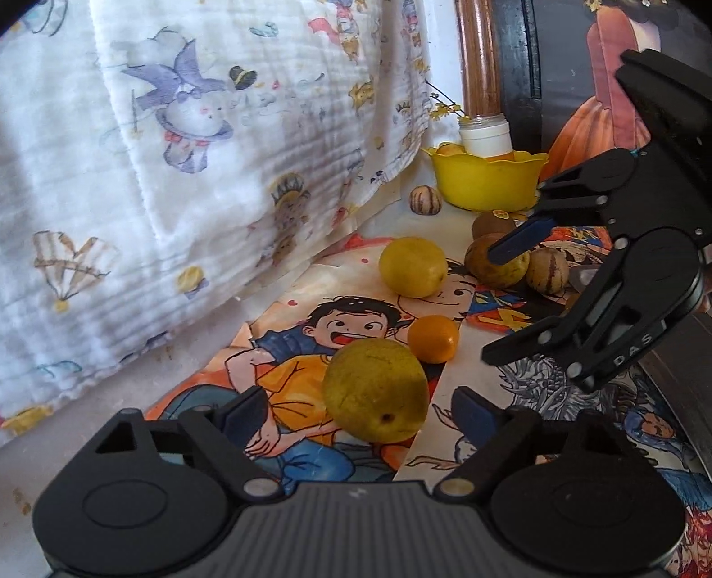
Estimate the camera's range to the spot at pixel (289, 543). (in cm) 3.9 cm
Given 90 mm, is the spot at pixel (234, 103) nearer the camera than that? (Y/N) N
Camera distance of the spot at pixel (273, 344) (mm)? 248 mm
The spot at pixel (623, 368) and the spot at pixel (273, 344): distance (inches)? 9.0 in
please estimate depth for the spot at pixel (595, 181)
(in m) 0.161 m
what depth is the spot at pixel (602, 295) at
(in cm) 12.6 cm
